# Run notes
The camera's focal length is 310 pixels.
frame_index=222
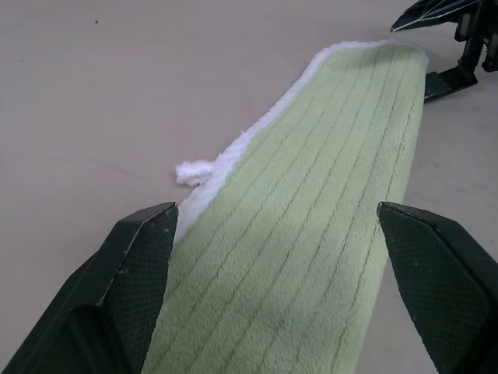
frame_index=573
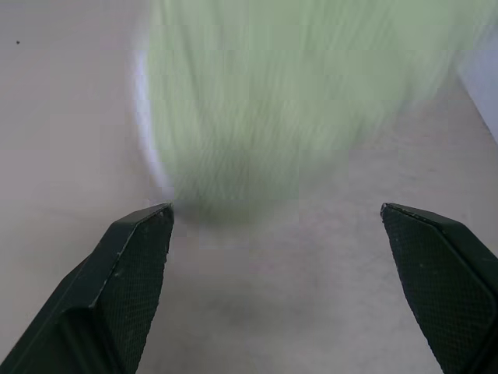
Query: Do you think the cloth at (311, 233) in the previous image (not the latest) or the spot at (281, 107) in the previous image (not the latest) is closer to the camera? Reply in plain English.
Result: Going with the cloth at (311, 233) in the previous image (not the latest).
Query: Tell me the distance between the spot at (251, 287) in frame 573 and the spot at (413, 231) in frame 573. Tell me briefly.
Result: Close to 8.8 centimetres.
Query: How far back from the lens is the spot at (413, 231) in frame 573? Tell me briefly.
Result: Maybe 8.5 centimetres.
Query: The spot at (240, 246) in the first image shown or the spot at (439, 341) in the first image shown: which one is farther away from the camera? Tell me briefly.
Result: The spot at (240, 246) in the first image shown.
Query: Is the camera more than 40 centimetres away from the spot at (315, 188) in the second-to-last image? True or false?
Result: False
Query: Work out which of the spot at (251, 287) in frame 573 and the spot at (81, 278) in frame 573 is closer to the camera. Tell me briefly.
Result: The spot at (81, 278) in frame 573, I think.
